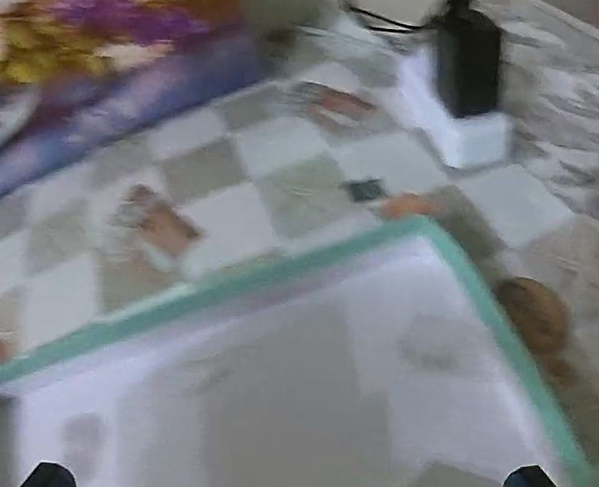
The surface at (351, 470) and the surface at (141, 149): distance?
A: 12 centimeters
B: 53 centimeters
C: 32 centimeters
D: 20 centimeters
C: 32 centimeters
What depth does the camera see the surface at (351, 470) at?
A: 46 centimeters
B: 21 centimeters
B: 21 centimeters
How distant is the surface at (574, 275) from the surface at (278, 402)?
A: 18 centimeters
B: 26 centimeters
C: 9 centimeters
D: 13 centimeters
A: 18 centimeters
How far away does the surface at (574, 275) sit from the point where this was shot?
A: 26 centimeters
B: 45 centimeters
A: 26 centimeters
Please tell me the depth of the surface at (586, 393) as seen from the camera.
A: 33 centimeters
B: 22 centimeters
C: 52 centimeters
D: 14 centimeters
B: 22 centimeters
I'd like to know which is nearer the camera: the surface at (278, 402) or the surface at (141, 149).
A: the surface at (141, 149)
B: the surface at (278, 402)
B: the surface at (278, 402)
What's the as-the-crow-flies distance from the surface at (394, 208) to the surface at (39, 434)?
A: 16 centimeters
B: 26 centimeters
B: 26 centimeters
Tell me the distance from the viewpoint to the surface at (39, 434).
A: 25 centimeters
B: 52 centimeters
A: 25 centimeters
